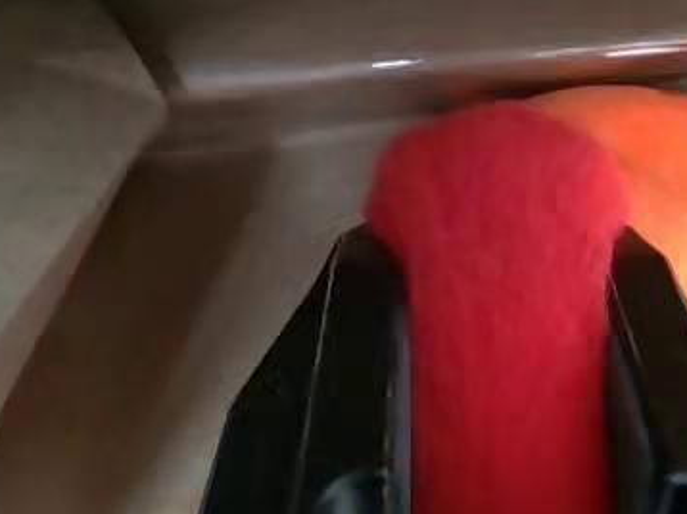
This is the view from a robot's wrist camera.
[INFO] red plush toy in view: yes
